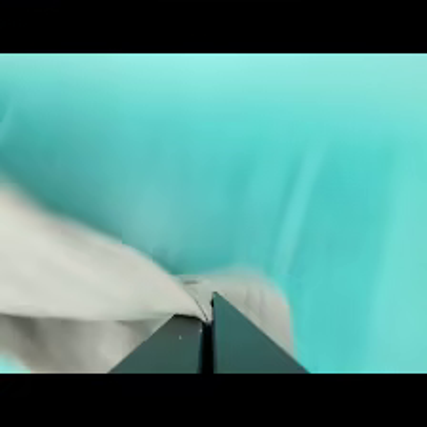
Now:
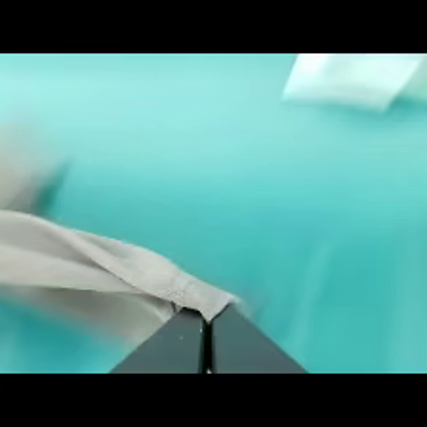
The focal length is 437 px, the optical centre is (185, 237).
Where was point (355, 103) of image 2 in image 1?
out of view
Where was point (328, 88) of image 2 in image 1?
out of view
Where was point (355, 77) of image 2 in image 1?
out of view
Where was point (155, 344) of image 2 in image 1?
on the gripper
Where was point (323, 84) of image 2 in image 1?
out of view
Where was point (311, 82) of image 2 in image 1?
out of view
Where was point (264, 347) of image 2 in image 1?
on the gripper
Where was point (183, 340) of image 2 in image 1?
on the gripper
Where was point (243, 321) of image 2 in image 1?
on the gripper
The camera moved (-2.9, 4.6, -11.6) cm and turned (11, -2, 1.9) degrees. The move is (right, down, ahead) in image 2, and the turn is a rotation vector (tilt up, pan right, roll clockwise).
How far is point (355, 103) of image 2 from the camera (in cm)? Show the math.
In image 1: out of view, so can't triangulate
Estimated depth ≈ 62.1 cm
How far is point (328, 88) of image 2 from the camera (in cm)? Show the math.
In image 1: out of view, so can't triangulate
Estimated depth ≈ 63.4 cm
